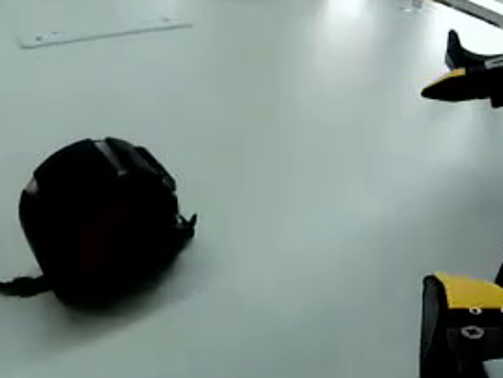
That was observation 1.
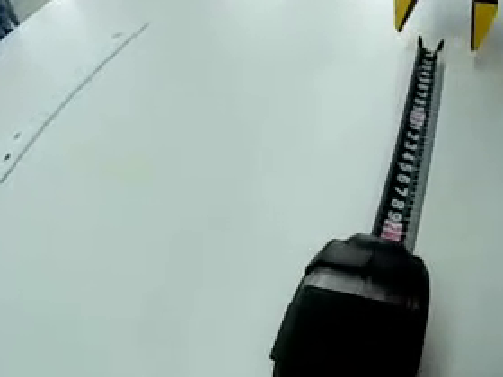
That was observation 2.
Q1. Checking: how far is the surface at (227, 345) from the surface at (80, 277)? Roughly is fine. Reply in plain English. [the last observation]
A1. The 3D distance between the surface at (227, 345) and the surface at (80, 277) comes to 5 inches.

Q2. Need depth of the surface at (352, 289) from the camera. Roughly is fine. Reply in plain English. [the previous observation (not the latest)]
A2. The depth of the surface at (352, 289) is 10 inches.

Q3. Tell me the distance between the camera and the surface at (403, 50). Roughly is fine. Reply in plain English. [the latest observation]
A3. The surface at (403, 50) is at a depth of 13 inches.

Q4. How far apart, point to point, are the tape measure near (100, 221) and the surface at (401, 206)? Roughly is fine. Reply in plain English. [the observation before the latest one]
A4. Between the tape measure near (100, 221) and the surface at (401, 206), the distance is 10 inches.

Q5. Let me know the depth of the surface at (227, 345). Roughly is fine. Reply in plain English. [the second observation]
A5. The picture puts the surface at (227, 345) at a depth of 7 inches.

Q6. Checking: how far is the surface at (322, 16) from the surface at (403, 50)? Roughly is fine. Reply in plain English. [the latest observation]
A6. The distance of the surface at (322, 16) from the surface at (403, 50) is about 5 inches.

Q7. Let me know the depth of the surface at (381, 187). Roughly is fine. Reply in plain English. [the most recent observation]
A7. The camera sees the surface at (381, 187) at a depth of 9 inches.

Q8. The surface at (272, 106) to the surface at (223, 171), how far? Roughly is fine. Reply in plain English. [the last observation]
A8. A string stretched from the surface at (272, 106) to the surface at (223, 171) would measure 3 inches.

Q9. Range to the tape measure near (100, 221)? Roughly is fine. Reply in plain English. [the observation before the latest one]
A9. The range from the camera to the tape measure near (100, 221) is 7 inches.

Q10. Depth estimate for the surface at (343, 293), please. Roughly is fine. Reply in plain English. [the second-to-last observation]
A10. Seen from the camera, the surface at (343, 293) lies at a depth of 10 inches.

